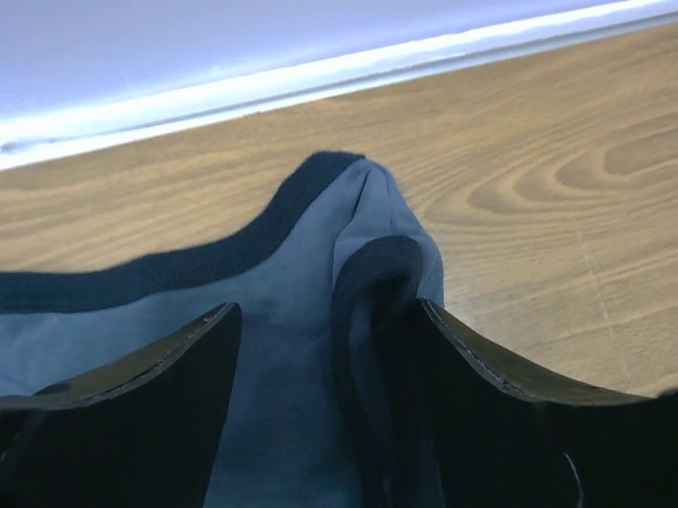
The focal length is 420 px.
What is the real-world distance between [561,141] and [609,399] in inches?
6.18

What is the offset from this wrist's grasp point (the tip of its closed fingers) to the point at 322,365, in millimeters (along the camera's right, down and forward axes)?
(-1, 20, 1)

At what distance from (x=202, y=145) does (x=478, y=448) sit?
0.15 metres

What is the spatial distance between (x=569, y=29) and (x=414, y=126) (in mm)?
98

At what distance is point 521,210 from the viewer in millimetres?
178

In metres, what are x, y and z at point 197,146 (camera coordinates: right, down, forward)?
(-0.059, -0.045, 0.171)

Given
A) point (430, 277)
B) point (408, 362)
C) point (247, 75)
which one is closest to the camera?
point (408, 362)

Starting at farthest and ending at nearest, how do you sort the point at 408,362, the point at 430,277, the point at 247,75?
the point at 247,75 > the point at 430,277 > the point at 408,362

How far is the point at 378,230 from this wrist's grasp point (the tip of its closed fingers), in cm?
3.4

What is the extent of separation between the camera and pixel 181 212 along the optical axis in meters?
0.17

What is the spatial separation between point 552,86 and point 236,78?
143mm

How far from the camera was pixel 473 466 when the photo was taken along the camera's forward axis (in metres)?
0.09

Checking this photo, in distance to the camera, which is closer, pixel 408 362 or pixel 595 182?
pixel 408 362

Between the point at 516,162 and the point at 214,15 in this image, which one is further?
the point at 516,162

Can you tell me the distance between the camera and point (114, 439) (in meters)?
0.07

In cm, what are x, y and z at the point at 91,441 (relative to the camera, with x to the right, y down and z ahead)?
(-3.7, 2.8, 6.2)

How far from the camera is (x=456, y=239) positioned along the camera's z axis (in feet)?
0.57

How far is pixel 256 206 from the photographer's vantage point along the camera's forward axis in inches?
6.61

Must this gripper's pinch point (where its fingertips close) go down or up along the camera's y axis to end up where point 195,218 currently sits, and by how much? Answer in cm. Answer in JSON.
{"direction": "up", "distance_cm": 3.4}

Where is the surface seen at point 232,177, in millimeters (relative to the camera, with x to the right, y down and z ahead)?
(-44, -32, 169)

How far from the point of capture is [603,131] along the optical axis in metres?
0.19

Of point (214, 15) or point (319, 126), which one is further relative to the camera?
point (319, 126)

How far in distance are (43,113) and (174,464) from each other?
0.15 metres

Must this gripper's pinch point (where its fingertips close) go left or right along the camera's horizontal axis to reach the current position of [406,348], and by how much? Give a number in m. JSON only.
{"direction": "right", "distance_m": 0.027}

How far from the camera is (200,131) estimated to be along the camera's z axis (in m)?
0.17

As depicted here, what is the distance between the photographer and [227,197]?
0.17 meters

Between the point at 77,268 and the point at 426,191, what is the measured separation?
5.53 inches
